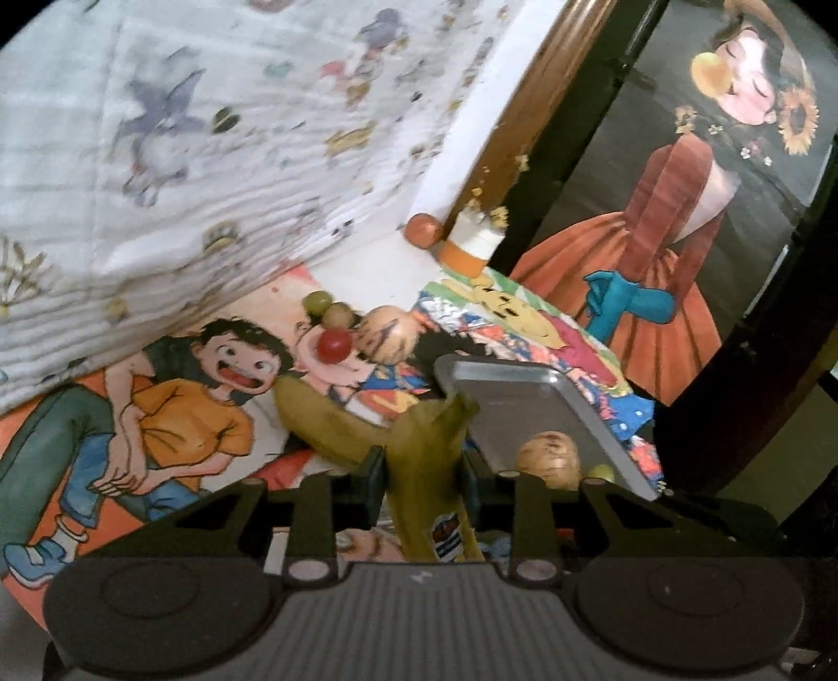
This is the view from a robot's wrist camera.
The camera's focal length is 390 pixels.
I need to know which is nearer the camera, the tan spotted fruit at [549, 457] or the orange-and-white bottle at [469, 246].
The tan spotted fruit is in front.

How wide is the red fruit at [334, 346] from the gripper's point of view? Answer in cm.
Just about 2.9 centimeters.

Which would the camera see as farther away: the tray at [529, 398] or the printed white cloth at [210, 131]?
The tray sits farther back.

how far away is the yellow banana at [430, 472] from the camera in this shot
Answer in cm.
About 12.4 centimeters from the camera.

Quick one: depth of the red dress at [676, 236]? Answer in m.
Close to 0.755 meters.

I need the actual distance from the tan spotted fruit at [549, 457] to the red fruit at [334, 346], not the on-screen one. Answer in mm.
183 millimeters or so.

